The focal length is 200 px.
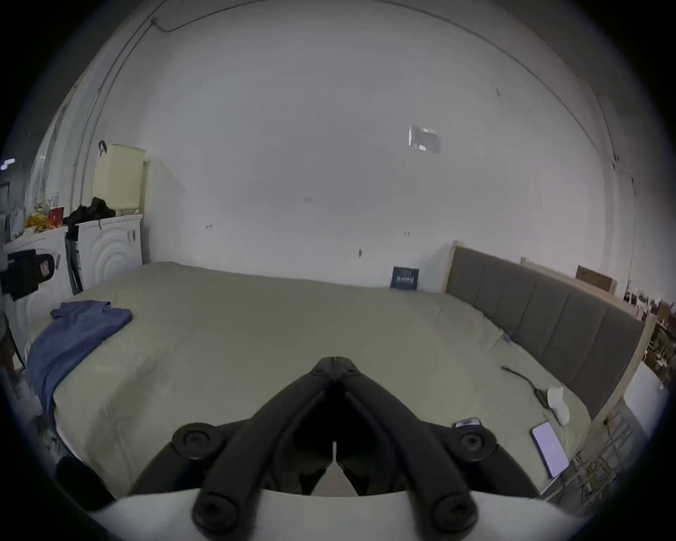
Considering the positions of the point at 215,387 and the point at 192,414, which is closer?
the point at 192,414

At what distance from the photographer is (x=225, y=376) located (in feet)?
1.213

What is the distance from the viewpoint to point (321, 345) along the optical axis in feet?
1.811

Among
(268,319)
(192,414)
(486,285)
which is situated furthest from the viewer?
(486,285)

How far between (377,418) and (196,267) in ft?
4.576

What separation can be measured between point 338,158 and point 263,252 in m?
0.708

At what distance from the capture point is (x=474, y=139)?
991 millimetres

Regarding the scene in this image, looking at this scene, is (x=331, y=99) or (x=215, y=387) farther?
(x=331, y=99)

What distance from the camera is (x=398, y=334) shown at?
638 millimetres

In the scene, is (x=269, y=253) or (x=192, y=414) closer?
(x=192, y=414)

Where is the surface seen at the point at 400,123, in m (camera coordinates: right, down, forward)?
(0.384, -0.912, 0.978)

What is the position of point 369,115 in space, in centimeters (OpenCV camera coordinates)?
(19.2, -94.1, 96.4)

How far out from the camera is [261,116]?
36.90 inches

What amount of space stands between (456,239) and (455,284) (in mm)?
323

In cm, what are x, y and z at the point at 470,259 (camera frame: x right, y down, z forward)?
(71.8, -6.1, 93.1)

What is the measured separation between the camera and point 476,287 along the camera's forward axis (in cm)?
84.6

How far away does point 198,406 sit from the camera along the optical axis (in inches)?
10.62

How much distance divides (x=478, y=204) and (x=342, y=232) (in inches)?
38.17

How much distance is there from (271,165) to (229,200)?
33.6 centimetres

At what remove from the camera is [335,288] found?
1062mm

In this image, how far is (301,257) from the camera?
45.79 inches

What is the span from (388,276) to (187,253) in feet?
4.484

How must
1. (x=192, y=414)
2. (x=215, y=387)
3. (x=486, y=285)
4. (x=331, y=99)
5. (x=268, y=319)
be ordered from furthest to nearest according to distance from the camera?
(x=331, y=99) > (x=486, y=285) > (x=268, y=319) > (x=215, y=387) > (x=192, y=414)
